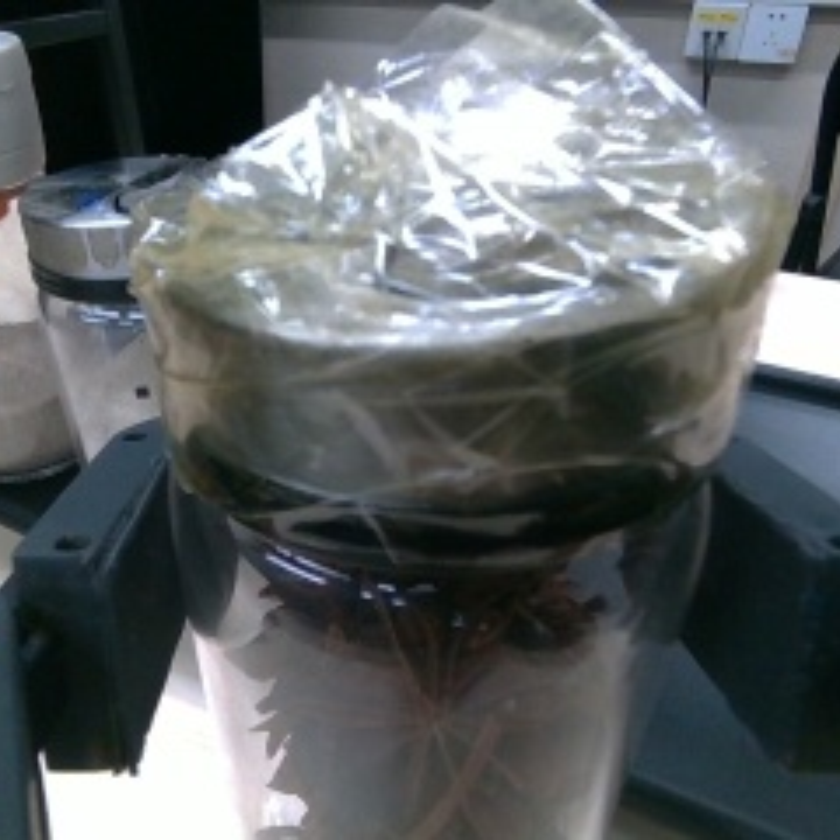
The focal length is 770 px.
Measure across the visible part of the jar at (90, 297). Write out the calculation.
Real size ≈ 7.7 cm
Endpoints: (71, 433), (109, 163)
Size in the image = √((109 − 71)² + (433 − 163)²) = 273 px
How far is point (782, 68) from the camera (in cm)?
129.9
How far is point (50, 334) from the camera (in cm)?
20.5
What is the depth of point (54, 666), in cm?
6.9
